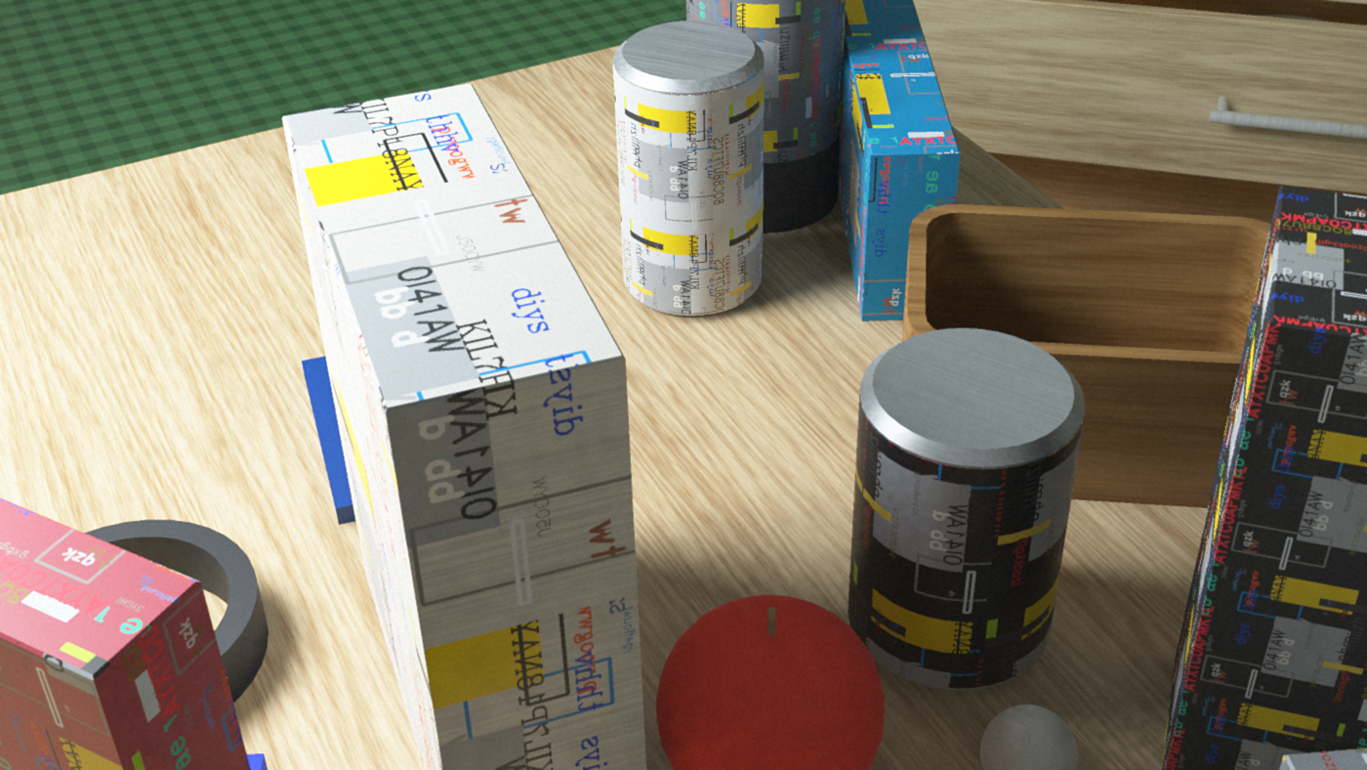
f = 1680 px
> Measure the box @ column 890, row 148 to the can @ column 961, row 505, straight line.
0.236 m
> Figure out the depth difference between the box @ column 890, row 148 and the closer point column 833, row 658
0.206 m
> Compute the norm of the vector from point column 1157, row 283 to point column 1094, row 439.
0.105 m
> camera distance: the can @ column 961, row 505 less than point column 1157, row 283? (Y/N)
Y
